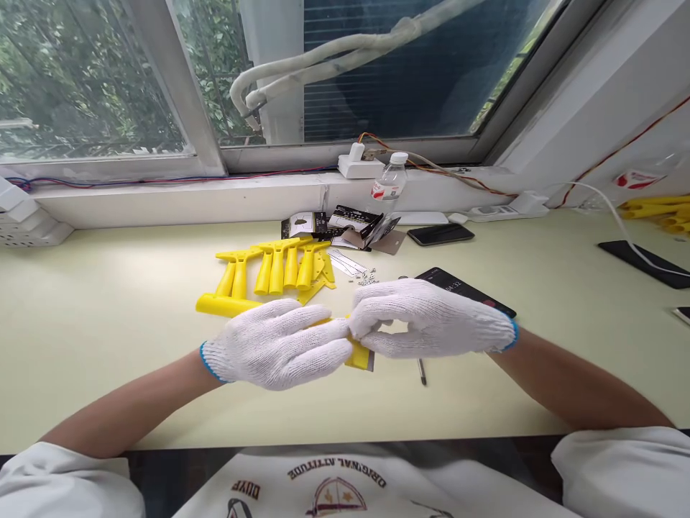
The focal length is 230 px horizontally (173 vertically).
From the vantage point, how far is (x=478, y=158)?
723 mm

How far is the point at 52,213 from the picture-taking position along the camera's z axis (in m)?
0.444

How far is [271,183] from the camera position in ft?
1.778

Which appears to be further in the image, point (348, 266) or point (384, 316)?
point (348, 266)

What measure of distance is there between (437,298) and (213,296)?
0.687ft

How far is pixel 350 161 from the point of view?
55.9 centimetres

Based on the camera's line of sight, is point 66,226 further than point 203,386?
Yes

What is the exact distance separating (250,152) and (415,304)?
606 mm

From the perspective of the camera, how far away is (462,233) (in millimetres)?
842

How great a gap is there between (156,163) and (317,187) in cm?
40.3

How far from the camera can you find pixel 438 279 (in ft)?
1.729

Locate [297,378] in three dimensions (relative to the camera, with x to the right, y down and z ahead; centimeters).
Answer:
(-3.5, 11.6, 16.3)

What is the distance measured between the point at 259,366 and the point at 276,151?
622mm

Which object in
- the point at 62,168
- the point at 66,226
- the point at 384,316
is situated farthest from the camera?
the point at 66,226

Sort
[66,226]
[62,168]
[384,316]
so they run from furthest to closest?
[66,226], [62,168], [384,316]

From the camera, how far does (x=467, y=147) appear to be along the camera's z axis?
675 millimetres

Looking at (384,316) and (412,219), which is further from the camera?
(412,219)

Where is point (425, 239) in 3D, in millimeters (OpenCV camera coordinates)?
(257, -87, 850)

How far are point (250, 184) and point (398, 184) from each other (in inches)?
13.66

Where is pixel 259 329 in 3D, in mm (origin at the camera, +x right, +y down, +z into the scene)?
(-73, 80, 184)

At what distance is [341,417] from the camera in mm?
314

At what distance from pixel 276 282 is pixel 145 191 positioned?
1.432ft

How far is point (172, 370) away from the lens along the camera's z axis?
0.210 m
